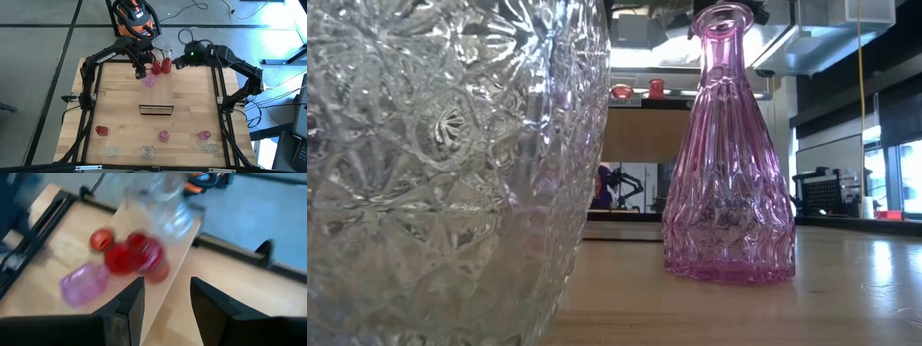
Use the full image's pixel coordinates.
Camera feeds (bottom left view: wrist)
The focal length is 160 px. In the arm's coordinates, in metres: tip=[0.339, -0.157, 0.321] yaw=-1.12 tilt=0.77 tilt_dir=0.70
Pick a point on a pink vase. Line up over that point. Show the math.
Pink vase: pixel (84, 284)
Spot straight below the gripper: (186, 310)
Error right in the image ≈ -0.196 m
Error up in the image ≈ 0.044 m
Image right, in the arm's axes = (cos(yaw), sin(yaw)) = (cos(-1.12), sin(-1.12)) = (0.436, -0.900)
Image up, in the arm's axes = (-sin(yaw), cos(yaw)) = (0.900, 0.436)
Move = error right * image right + error up * image up = -0.196 * (0.436, -0.900) + 0.044 * (0.900, 0.436) = (-0.046, 0.196) m
New position = tip + move = (0.339, -0.157) + (-0.046, 0.196) = (0.293, 0.039) m
Distance to move = sqrt((-0.046)^2 + 0.196^2) = 0.201 m
Lined up already (within 0.02 m)? 0.201 >= 0.02, so no
